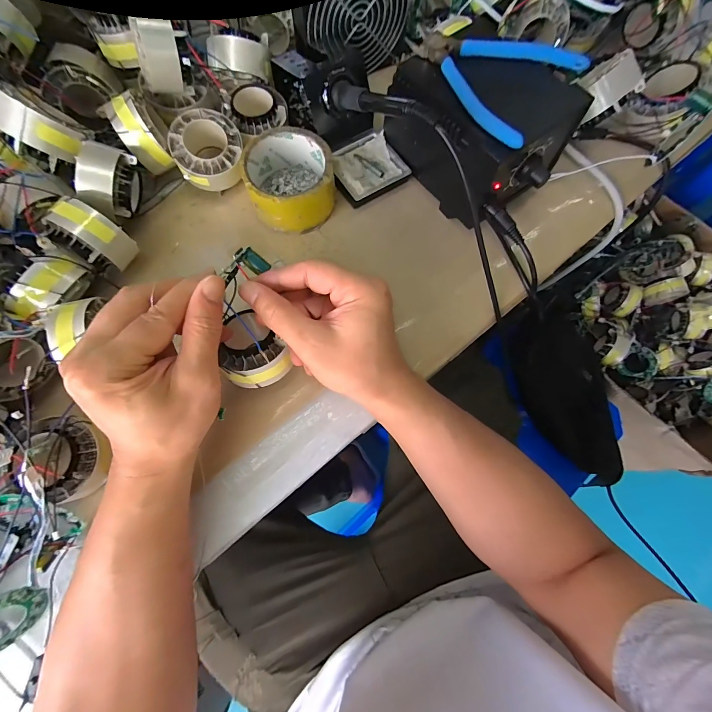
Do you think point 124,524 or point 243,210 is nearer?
point 124,524

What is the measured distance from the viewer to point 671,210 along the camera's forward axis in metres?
0.74

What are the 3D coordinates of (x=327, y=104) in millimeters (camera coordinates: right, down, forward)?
(-27, -236, 317)

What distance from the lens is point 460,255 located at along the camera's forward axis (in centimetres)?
32.3

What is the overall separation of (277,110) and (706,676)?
53.1 cm

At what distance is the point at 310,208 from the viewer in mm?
322

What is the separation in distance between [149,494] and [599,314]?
816 mm

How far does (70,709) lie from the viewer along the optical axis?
0.20 m

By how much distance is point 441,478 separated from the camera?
0.28 m

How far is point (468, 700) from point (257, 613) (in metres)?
0.25

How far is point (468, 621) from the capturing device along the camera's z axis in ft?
1.06

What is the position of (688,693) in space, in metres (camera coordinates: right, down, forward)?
(0.180, 0.183, 0.182)

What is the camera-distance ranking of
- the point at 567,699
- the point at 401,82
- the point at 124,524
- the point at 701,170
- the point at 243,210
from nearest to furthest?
the point at 124,524 → the point at 567,699 → the point at 401,82 → the point at 243,210 → the point at 701,170

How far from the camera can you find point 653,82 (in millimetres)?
356

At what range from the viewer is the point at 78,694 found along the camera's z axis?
0.20 meters

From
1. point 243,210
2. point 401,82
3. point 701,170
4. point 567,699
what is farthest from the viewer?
point 701,170

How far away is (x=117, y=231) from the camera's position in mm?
295

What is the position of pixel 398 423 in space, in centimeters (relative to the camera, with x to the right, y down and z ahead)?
(3.4, 5.3, 26.4)

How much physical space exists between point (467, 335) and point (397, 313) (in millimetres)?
70

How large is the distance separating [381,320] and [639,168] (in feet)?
1.16

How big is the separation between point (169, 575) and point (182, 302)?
179mm

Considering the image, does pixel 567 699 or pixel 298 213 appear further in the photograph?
pixel 298 213

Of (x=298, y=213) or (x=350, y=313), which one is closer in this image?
(x=350, y=313)
